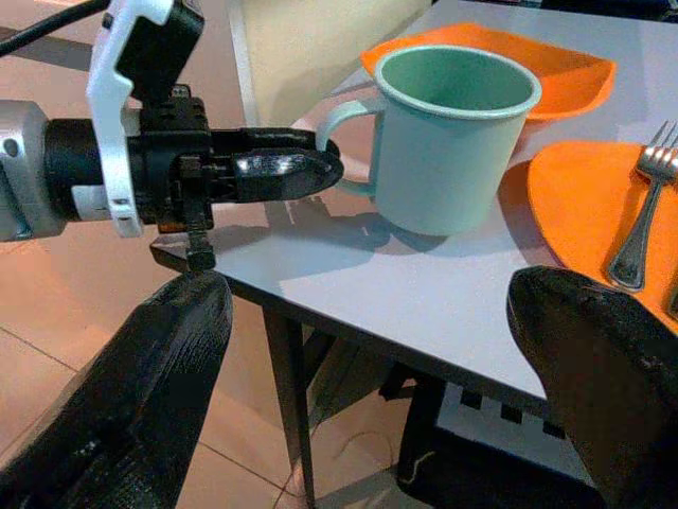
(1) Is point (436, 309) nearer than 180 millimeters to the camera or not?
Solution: No.
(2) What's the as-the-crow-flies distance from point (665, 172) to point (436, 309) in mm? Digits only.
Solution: 214
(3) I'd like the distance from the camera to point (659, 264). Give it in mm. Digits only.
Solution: 252
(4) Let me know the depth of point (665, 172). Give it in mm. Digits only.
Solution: 306
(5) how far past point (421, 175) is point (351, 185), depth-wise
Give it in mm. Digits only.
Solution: 34
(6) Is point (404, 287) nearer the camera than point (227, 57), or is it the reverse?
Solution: point (404, 287)
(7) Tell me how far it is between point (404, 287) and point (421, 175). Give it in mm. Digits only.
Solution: 63
